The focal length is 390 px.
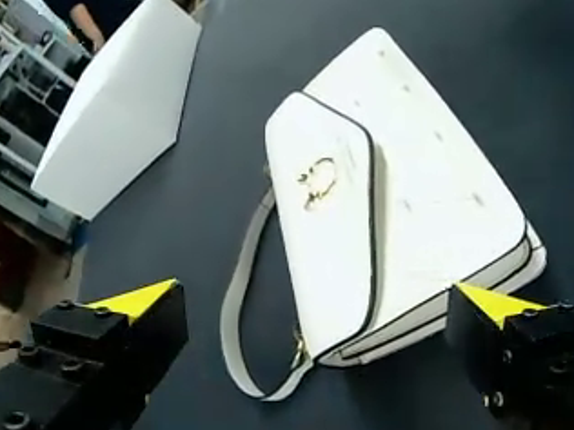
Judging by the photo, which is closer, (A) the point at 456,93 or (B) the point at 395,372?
(B) the point at 395,372

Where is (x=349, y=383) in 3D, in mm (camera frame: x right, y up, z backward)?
(38, -110, -230)

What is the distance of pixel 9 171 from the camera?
8.199ft

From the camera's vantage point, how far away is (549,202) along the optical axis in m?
0.187

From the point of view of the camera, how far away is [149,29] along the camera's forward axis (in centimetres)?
62.1

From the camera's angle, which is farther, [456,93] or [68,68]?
[68,68]

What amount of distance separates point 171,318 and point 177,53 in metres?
0.682

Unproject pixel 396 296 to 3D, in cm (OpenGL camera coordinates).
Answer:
(5.1, -4.0, -17.5)

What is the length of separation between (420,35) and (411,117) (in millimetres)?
158

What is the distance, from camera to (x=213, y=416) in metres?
0.291

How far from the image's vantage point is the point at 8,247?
343.6 centimetres

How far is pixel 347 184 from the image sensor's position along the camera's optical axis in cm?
22.3

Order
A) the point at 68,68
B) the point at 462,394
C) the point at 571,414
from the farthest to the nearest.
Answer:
the point at 68,68 → the point at 462,394 → the point at 571,414

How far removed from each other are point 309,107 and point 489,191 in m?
0.160

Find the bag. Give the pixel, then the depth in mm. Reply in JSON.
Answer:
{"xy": [396, 187], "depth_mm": 201}

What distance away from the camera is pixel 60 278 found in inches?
120.98

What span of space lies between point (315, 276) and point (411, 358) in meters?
0.078

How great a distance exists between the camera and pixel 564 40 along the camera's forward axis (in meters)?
0.209
